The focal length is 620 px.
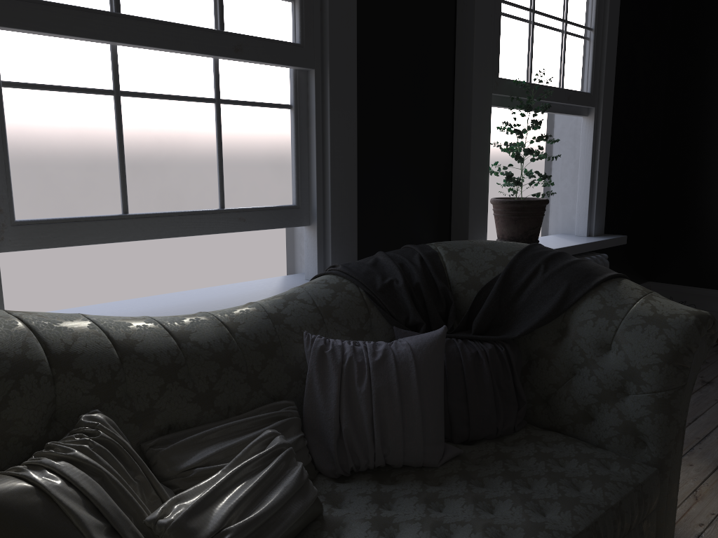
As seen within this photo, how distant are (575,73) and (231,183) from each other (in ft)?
9.81

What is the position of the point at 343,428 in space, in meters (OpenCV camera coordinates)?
(-0.05, 0.48, 2.04)

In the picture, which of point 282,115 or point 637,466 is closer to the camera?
point 637,466

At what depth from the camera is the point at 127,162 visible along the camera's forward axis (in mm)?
2374

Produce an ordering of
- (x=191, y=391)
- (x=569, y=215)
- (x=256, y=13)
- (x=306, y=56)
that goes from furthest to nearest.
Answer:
(x=569, y=215), (x=306, y=56), (x=256, y=13), (x=191, y=391)

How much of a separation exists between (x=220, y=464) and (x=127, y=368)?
1.28 ft

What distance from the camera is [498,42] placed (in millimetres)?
3779

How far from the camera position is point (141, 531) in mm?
1458

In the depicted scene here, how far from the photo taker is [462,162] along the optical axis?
3.73 m

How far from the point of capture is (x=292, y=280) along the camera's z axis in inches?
120

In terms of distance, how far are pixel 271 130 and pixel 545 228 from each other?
3.15 meters

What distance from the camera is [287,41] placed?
2725mm

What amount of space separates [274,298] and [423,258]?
26.4 inches

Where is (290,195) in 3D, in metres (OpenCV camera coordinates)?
(-0.32, -0.40, 2.93)

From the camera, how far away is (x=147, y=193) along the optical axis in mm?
2446

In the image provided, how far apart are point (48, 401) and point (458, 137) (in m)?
2.80

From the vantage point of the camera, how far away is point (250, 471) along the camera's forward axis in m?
1.69

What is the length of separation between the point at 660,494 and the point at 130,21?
8.36 ft

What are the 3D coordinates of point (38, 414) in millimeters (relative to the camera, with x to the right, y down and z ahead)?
(-810, 336, 1571)

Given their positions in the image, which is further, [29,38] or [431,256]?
[431,256]

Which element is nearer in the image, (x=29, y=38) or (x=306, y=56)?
(x=29, y=38)

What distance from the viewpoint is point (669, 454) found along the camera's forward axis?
2.20 meters

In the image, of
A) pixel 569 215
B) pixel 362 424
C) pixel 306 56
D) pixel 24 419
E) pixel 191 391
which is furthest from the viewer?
pixel 569 215
